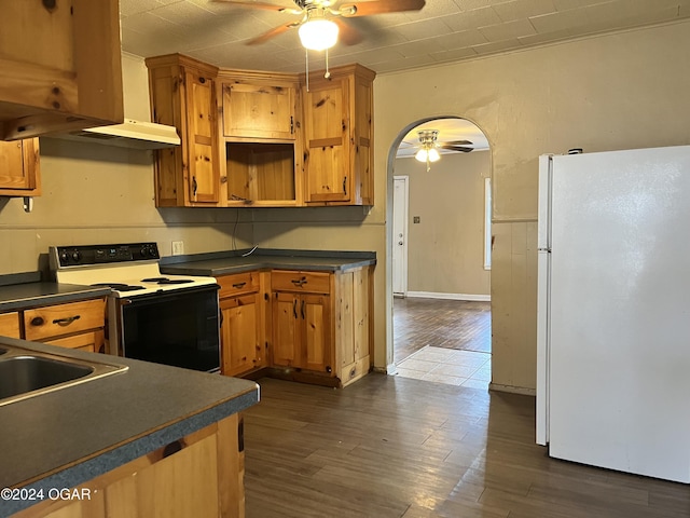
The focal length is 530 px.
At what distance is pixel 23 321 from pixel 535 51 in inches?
135

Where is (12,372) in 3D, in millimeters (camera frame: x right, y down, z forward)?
(-837, 286, 1331)

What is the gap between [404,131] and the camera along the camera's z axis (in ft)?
13.6

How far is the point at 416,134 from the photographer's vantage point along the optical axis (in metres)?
6.72

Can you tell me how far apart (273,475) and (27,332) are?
1326 millimetres

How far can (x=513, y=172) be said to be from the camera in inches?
145

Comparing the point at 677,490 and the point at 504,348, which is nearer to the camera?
the point at 677,490

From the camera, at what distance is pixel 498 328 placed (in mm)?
3807

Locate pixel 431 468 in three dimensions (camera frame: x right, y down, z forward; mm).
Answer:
(432, 1043, 2629)

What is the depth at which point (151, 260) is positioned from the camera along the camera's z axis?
3727 mm

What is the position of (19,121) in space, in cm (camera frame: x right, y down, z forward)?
(-64, -27, 104)

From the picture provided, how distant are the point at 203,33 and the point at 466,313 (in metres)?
4.93

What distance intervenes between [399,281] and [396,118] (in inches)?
186

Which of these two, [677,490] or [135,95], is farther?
[135,95]

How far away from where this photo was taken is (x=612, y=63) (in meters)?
3.33

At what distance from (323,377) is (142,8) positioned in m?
2.64

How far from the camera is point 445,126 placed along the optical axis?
6.26 metres

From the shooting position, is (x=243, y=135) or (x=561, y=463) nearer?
(x=561, y=463)

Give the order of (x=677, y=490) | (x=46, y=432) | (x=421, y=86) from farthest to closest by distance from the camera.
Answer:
(x=421, y=86)
(x=677, y=490)
(x=46, y=432)

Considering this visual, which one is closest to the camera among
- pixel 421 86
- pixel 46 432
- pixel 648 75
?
pixel 46 432

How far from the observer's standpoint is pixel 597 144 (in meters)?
3.41

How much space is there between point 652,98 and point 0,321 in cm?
373

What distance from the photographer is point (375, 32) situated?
3229 mm
